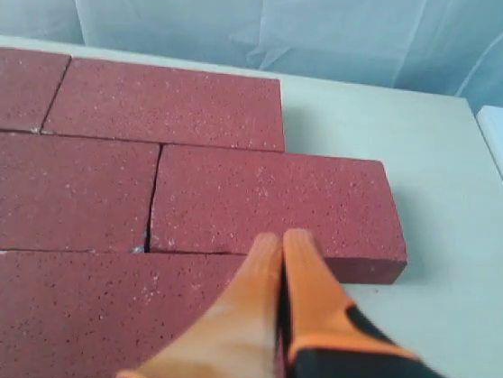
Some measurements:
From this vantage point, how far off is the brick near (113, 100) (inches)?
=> It's about 18.3 in away.
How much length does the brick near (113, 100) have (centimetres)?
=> Around 23.0 cm, longest side.
